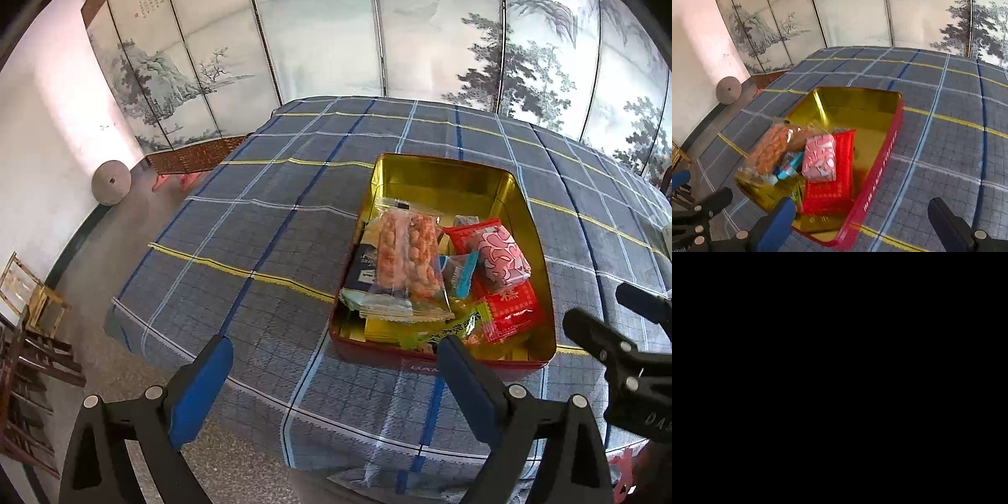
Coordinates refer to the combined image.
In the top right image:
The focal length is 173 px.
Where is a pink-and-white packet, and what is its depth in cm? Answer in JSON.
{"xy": [819, 162], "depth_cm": 16.5}
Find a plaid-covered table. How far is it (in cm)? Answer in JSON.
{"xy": [991, 167], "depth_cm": 19.6}
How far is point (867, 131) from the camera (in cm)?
28.4
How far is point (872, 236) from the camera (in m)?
0.176
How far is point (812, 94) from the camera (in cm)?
31.6
